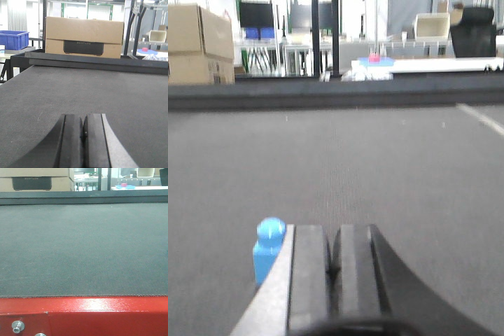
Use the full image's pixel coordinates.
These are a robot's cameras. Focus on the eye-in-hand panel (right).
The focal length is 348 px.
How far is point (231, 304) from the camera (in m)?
0.31
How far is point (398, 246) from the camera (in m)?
0.39
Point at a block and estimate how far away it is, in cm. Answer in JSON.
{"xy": [269, 248], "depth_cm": 32.6}
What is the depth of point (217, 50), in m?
1.10
